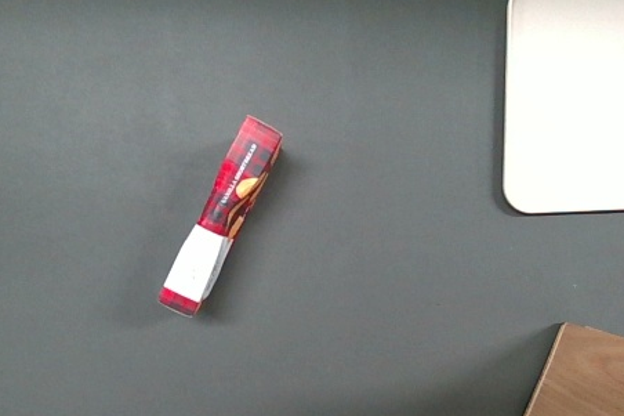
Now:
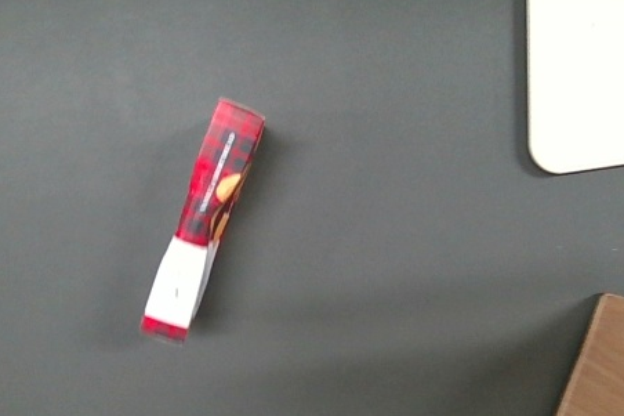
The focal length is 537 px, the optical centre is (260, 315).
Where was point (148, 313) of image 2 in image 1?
[166, 286]
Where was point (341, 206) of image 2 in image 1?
[340, 222]
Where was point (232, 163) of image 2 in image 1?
[252, 168]
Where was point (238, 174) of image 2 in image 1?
[256, 178]
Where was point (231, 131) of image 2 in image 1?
[253, 142]
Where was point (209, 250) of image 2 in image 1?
[223, 244]
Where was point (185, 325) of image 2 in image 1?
[197, 300]
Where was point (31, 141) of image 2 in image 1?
[84, 141]
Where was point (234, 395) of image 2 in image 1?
[230, 381]
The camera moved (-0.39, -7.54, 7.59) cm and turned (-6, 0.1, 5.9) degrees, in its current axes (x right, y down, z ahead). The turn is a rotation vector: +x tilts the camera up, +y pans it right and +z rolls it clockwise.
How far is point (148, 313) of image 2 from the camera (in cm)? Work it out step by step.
In image 1: (166, 286)
Lens distortion: small
Without the rotation = (166, 286) rotated by (6, -0.1, -5.9) degrees = (159, 239)
Shift in y = 239 − 313 = -74 px
Pixels from centre = 239 − 315 = -76 px
Depth = (focal length × move down − pixels from centre × move ahead) / shift = (537 × (-7.54) − (-76) × 7.59) / (-74) = (-4048.98 − (-576.84)) / (-74) = -3472.14 / (-74) = 46.9 cm
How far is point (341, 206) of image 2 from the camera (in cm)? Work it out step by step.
In image 1: (340, 222)
Lens distortion: small
Without the rotation = (340, 222) rotated by (6, -0.1, -5.9) degrees = (328, 155)
Shift in y = 155 − 206 = -51 px
Pixels from centre = 155 − 315 = -160 px
Depth = (focal length × move down − pixels from centre × move ahead) / shift = (537 × (-7.54) − (-160) × 7.59) / (-51) = (-4048.98 − (-1214.4)) / (-51) = -2834.58 / (-51) = 55.6 cm
